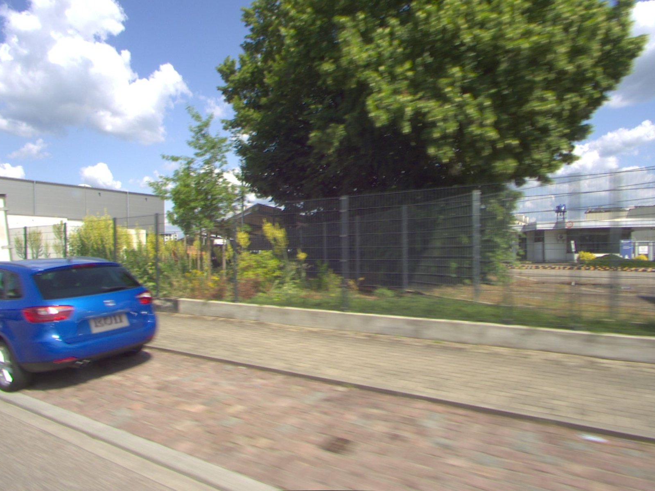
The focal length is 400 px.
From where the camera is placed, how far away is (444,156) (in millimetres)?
8634

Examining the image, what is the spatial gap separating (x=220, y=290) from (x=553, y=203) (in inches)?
279

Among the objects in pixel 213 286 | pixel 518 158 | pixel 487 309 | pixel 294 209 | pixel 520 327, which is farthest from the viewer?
pixel 294 209

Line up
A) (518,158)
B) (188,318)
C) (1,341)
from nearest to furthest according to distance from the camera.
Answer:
(1,341) < (188,318) < (518,158)

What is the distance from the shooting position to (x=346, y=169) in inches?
581

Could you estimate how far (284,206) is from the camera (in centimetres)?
2210

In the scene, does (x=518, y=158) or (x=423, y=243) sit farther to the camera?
(x=423, y=243)

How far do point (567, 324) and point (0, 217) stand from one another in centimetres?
1097

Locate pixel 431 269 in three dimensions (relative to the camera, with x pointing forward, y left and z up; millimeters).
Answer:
(10611, -2740, -615)

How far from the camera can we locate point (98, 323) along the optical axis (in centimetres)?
470

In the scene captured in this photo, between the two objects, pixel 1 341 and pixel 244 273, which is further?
pixel 244 273

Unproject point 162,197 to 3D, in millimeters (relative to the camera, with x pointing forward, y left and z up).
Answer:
(11873, 4880, 1363)

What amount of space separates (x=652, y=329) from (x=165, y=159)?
1276 cm

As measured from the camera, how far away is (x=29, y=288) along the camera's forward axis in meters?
4.52

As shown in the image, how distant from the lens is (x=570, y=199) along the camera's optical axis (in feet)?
16.7

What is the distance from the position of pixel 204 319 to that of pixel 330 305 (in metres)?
2.57

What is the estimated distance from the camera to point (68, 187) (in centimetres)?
5464

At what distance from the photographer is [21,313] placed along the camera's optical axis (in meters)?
4.38

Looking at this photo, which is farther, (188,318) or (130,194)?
(130,194)

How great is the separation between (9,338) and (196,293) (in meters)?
5.86

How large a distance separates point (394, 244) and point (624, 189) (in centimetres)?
718

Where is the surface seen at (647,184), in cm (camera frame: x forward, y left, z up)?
(533, -422, 77)

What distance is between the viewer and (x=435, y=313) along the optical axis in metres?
6.21
